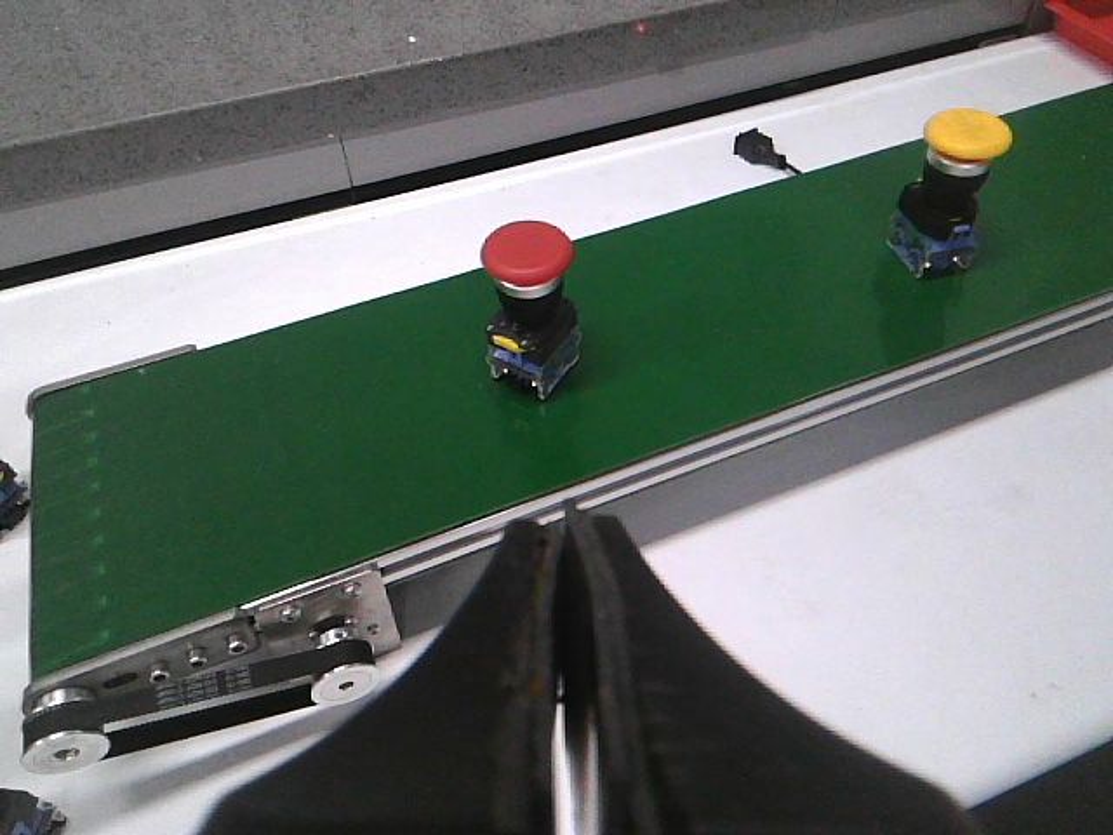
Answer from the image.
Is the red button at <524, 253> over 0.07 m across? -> no
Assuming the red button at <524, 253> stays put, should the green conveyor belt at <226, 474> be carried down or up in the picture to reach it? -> up
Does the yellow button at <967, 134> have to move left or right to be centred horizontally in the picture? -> left
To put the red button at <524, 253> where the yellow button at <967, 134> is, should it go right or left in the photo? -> right
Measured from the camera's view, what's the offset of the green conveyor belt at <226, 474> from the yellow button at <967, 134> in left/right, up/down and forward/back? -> 0.321 m left, 0.147 m down, 0.005 m back
